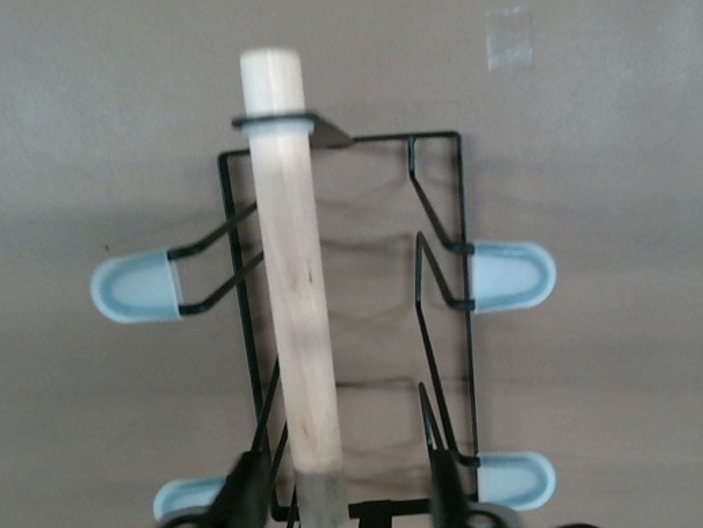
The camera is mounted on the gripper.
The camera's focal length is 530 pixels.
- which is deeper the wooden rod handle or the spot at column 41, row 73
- The spot at column 41, row 73.
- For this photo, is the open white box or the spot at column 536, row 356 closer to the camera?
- Not in view.
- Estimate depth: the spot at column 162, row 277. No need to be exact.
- 15 cm.
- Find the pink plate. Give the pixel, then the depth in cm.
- No pink plate in view.
